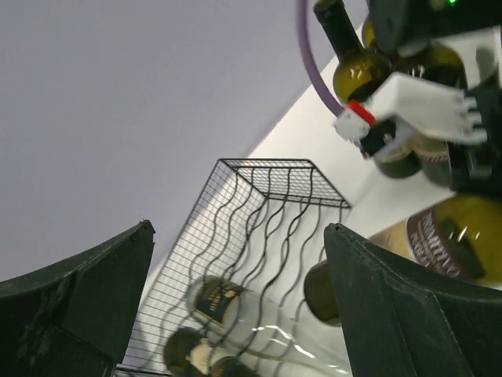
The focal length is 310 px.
Prompt: To approach the wine bottle at pixel (190, 355) from the side facing the brown label at pixel (429, 250), do I come in from the right or left, in the camera view?
A) right B) left
Response: A

Prompt: After turning the image 90 degrees counterclockwise, is the wine bottle at pixel (190, 355) above or below the brown label at pixel (429, 250)?
A) above B) below
Response: B

Prompt: In a depth map where nearer surfaces are rendered brighter, which of the brown label at pixel (429, 250) or the wine bottle at pixel (190, 355) would appear darker?
A) the wine bottle B) the brown label
Response: A

Prompt: Rotating the picture 90 degrees counterclockwise, which would sit farther left, the brown label at pixel (429, 250) or the wine bottle at pixel (190, 355)?
A) the brown label B) the wine bottle
Response: A

